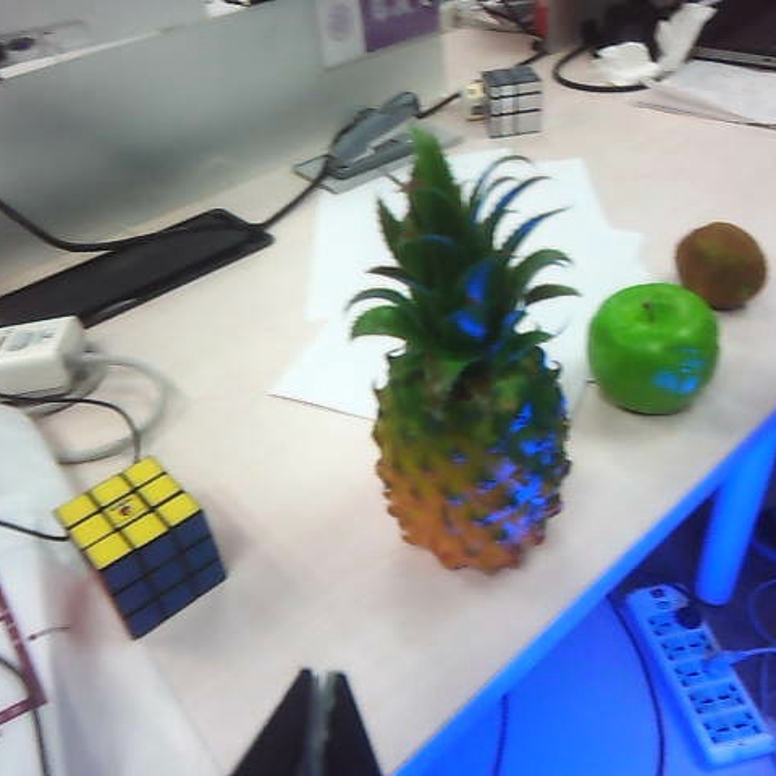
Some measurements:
### Does a 1.3 inches opening suffice to grasp the small black-and-white cube at (513, 101) across its width?
No

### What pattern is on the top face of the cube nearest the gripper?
A grid of yellow squares

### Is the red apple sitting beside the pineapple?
The apple beside the pineapple is green, not red.

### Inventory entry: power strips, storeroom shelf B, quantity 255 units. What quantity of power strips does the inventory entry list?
255 units

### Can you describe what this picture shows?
A pale desk holds a pineapple, a green apple, a round brown fruit, two puzzle cubes, sheets of paper and some cables, with a power strip below the desk.

### For this image, determine the depth of the glossy green apple at (653, 346). Answer in a sentence.
The distance from the camera to the glossy green apple at (653, 346) comes out to 17.1 inches.

